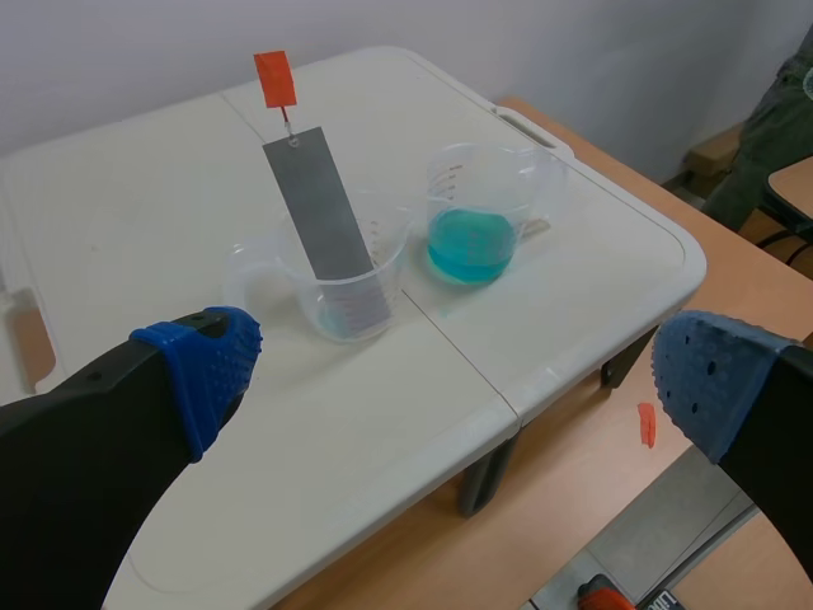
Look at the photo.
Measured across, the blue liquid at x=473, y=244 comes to 74 mm.
